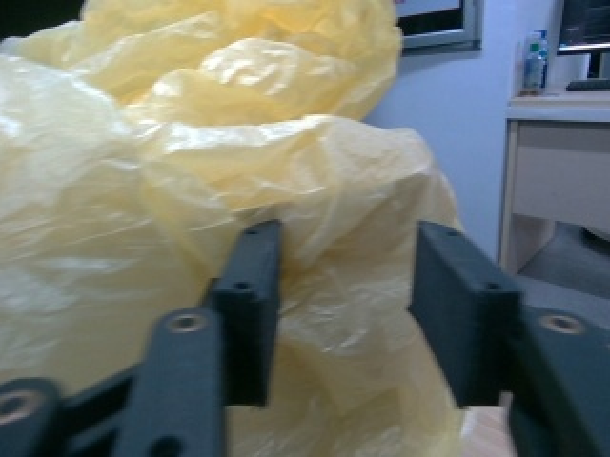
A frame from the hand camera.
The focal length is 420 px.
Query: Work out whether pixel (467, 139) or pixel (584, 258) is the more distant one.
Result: pixel (584, 258)
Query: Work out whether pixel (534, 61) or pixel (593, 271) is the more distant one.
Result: pixel (593, 271)
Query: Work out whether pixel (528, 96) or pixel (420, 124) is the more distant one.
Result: pixel (420, 124)
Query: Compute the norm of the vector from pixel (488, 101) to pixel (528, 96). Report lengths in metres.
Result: ~0.13 m
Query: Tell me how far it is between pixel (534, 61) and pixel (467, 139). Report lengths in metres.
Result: ~0.33 m
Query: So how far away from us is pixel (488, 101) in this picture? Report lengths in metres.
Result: ~1.43 m
